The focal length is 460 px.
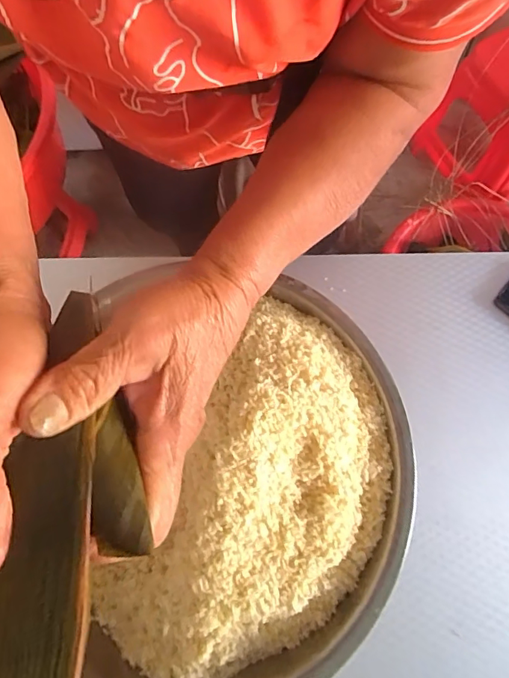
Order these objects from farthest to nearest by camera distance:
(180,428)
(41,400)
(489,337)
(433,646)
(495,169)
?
(495,169) → (489,337) → (433,646) → (180,428) → (41,400)

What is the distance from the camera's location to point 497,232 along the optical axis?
980mm

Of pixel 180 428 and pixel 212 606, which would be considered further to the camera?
pixel 212 606

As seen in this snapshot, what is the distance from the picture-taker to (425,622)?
1.619ft

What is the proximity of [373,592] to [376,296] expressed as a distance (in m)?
0.32

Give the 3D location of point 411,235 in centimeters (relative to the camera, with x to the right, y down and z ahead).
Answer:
(35.7, -23.5, 100.0)

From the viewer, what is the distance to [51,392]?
187 mm

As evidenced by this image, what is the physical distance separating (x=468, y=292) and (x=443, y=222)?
0.50 metres

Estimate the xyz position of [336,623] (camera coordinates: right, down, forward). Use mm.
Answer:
(71, 233, 418)

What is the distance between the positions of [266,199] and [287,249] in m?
0.03

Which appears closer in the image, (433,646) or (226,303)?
(226,303)

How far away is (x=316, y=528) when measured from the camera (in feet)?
1.34

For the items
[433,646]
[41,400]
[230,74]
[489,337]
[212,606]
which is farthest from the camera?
[489,337]

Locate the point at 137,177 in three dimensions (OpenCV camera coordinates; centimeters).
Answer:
(-15.3, -21.6, 60.3)

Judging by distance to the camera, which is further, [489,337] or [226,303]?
[489,337]

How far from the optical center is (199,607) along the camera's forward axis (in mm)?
404

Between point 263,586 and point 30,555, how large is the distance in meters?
0.26

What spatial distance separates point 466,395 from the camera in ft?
1.79

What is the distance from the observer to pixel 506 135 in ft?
3.20

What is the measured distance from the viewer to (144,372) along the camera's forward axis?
20.8 cm

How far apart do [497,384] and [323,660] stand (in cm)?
33.9

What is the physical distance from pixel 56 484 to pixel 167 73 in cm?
19.9

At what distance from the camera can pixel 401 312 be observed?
56.8 cm
